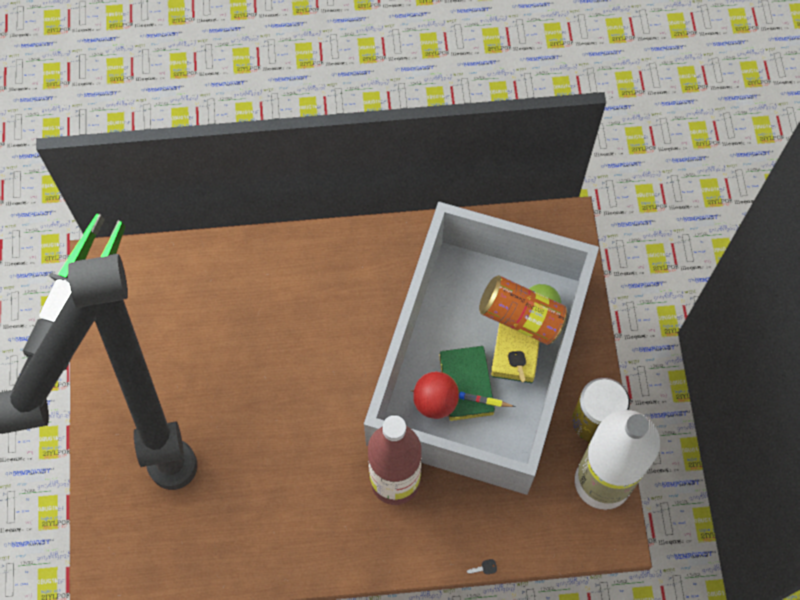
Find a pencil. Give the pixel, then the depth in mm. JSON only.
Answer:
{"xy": [484, 400], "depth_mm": 1991}

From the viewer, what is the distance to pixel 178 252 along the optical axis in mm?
2130

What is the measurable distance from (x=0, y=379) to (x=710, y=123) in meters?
1.755

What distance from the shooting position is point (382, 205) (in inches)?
90.50

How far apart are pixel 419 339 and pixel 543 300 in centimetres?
22.9

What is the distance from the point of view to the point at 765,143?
3076 mm

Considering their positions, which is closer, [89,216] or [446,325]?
[446,325]

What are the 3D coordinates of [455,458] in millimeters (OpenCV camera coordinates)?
(82, 235, 1915)

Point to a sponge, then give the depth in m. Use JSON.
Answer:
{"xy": [468, 380], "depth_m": 2.018}

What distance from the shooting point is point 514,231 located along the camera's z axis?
2.012 metres

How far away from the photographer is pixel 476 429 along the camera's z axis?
2.015 m

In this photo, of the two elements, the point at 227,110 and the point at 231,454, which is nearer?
the point at 231,454

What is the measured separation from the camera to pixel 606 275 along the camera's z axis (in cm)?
295.1

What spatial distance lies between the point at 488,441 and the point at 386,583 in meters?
0.270

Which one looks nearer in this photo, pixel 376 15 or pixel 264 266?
pixel 264 266

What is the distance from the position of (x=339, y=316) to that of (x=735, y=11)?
1.641 meters

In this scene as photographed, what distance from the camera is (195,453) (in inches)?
78.91

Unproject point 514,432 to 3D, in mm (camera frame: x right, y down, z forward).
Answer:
(179, 207, 2013)

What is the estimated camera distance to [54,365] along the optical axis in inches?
65.32
